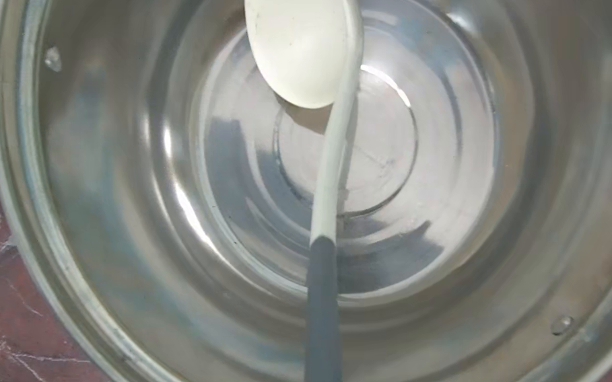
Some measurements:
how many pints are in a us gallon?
8 pints

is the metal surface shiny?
yes, it's shiny

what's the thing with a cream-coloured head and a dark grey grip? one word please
spoon

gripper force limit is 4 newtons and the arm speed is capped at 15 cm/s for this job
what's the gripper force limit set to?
4 newtons

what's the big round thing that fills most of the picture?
a metal pot

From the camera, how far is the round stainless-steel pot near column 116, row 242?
It's roughly 7.9in from the lens.

